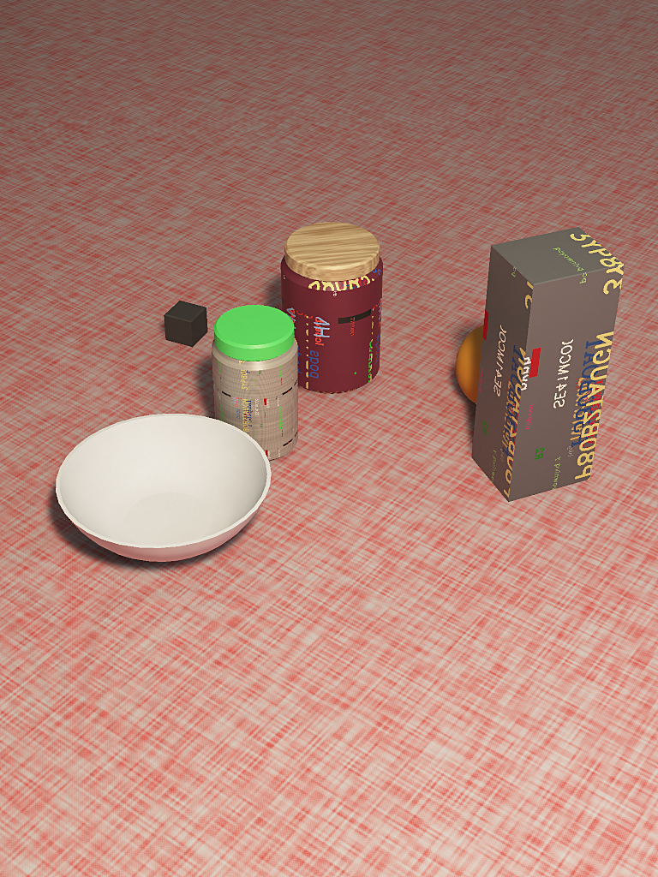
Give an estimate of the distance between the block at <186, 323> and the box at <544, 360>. 37.1 cm
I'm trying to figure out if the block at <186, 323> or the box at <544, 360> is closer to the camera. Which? the box
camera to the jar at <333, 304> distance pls 110.5 cm
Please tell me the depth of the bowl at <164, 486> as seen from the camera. 105.6 cm
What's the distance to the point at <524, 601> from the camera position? 96.3 cm
